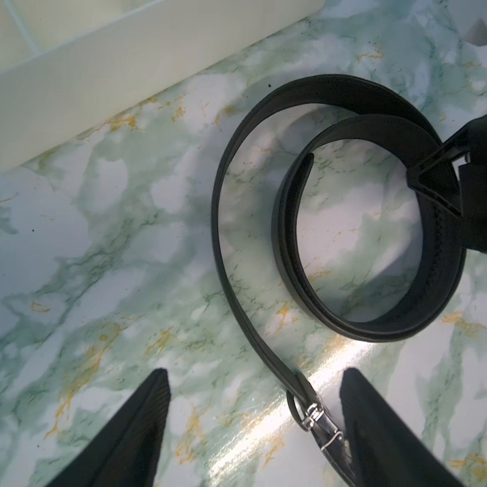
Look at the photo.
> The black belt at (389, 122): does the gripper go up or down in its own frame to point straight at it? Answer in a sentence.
In the gripper's own frame, pointing straight at the black belt at (389, 122) requires the gripper to move up.
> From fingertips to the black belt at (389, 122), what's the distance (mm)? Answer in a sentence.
The distance from the fingertips to the black belt at (389, 122) is 201 mm.
